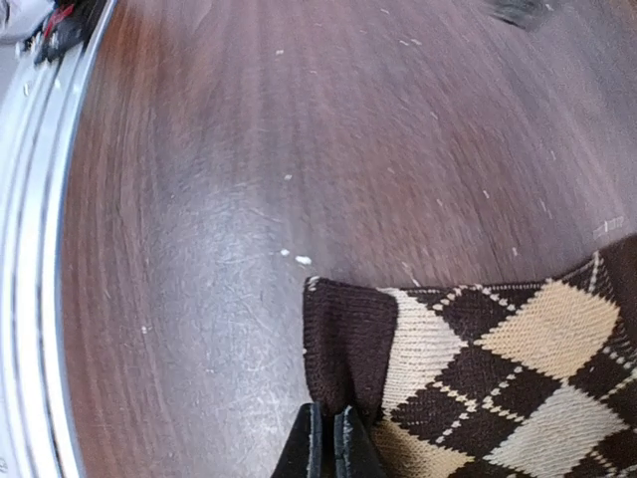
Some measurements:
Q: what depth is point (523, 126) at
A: about 11.4 centimeters
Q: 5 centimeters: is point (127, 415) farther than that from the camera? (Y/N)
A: Y
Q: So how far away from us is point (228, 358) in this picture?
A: about 10.9 centimeters
